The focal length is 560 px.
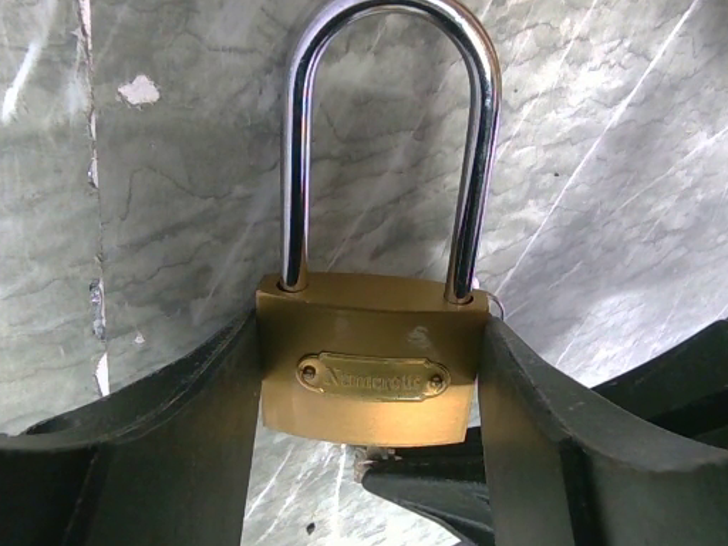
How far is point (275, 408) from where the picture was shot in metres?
0.148

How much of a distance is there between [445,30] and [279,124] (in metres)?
0.042

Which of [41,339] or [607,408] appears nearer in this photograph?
[607,408]

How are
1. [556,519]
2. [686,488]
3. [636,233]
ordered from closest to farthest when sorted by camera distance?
[686,488], [556,519], [636,233]

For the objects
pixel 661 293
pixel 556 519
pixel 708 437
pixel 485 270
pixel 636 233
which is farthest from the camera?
pixel 661 293

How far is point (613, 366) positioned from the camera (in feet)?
0.987

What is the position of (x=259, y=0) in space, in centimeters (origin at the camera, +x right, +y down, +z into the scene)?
(-2.1, -5.4, 10.9)

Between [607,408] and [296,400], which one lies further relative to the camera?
[296,400]

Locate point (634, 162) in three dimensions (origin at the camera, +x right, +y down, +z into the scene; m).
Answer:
(0.103, -0.042, 0.204)

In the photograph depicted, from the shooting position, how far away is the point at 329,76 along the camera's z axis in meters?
0.125

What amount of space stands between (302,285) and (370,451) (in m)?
0.078

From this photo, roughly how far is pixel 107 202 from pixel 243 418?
53mm

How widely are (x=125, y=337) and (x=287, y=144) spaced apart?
0.203ft

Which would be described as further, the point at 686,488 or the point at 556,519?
the point at 556,519

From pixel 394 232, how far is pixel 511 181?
44 millimetres

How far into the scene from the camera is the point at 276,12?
0.368ft

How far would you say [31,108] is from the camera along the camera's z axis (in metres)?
0.101

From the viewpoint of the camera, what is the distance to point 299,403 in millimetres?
146

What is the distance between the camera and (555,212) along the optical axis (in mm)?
196

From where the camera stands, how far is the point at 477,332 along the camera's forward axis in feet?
0.446

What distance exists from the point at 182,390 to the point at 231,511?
0.116ft

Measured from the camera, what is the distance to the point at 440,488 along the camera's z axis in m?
0.172

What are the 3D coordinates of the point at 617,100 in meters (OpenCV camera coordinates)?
(0.085, -0.058, 0.179)
